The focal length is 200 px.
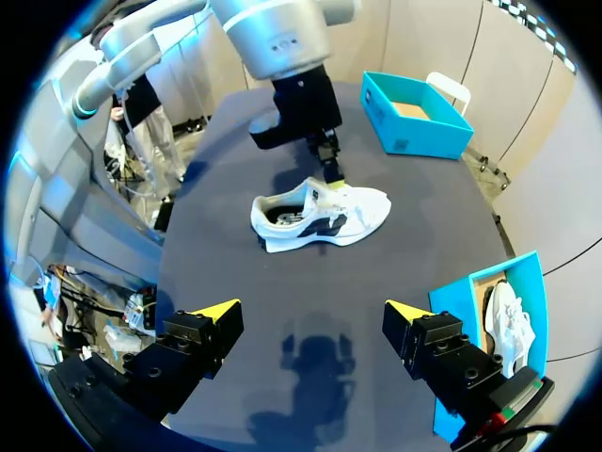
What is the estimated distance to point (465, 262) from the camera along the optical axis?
1.269ft

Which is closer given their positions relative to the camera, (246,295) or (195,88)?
(246,295)

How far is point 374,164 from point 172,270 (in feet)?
2.001

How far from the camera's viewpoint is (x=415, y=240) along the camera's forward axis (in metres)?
0.417

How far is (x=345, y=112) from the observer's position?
0.641 metres

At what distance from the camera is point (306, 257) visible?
40.8 cm

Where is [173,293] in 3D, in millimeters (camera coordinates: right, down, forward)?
(-335, 147, 371)

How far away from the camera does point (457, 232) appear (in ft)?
1.386

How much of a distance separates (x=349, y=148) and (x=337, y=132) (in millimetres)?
88

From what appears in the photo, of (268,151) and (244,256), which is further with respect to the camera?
(268,151)

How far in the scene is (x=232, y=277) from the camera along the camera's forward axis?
15.40 inches

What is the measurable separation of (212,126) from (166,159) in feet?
3.644

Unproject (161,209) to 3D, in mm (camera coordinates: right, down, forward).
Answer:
(-940, -137, 955)

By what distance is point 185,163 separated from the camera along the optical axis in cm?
164.5

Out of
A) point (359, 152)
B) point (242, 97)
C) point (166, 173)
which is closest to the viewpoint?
point (359, 152)

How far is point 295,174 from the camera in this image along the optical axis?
50.5 centimetres

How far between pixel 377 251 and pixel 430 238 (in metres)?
0.146

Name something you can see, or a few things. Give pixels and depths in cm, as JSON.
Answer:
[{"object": "shoe", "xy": [320, 217], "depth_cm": 34.7}]
